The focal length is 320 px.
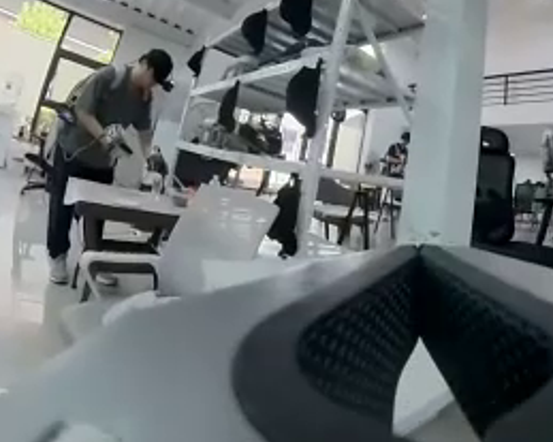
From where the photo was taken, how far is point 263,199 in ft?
3.85

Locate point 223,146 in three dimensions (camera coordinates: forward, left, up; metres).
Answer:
(2.255, 0.366, 0.476)

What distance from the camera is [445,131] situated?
110.5 cm

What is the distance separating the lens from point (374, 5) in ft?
4.26

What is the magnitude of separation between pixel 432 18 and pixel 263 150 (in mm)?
1530

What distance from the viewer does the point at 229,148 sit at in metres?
2.26

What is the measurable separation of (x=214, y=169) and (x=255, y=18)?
1691mm

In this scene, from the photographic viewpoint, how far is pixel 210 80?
8.627 feet

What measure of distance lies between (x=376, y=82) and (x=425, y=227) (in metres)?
0.68

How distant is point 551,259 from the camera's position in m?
1.21

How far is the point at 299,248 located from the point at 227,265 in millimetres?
340

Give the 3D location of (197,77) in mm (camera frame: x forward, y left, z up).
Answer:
(2626, 706, 1100)

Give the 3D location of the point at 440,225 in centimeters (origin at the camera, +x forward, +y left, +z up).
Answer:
(114.4, -59.6, -4.7)

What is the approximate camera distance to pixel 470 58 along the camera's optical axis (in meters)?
1.07

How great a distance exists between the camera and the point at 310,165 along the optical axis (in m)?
1.11

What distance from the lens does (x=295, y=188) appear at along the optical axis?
116.0cm
